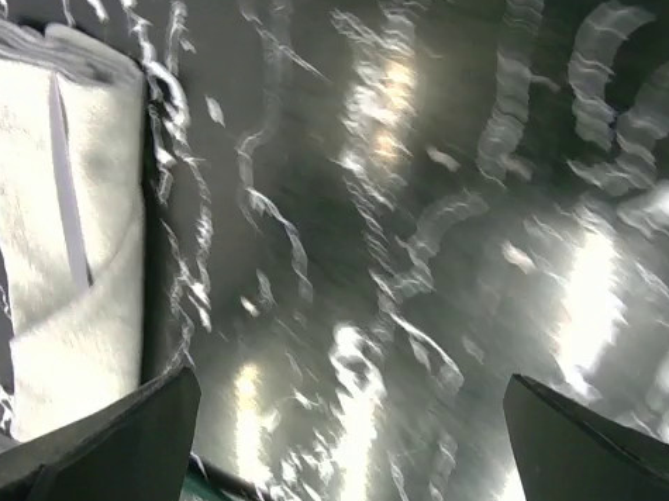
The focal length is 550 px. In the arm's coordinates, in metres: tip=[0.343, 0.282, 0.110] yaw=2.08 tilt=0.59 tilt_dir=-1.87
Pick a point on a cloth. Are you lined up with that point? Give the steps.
Cloth: pixel (13, 75)
Spot straight below the gripper: (446, 265)
Error right in the image ≈ -0.189 m
Error up in the image ≈ 0.072 m
Image right, in the arm's axes = (cos(yaw), sin(yaw)) = (cos(2.08), sin(2.08)) = (-0.487, 0.873)
Image up, in the arm's axes = (-sin(yaw), cos(yaw)) = (-0.873, -0.487)
Move = error right * image right + error up * image up = -0.189 * (-0.487, 0.873) + 0.072 * (-0.873, -0.487) = (0.029, -0.200) m
Target = tip + move = (0.343, 0.282) + (0.029, -0.200) = (0.372, 0.082) m
Length of the move = sqrt(0.029^2 + (-0.200)^2) = 0.202 m
Lined up (within 0.02 m)? 0.202 >= 0.02, so no
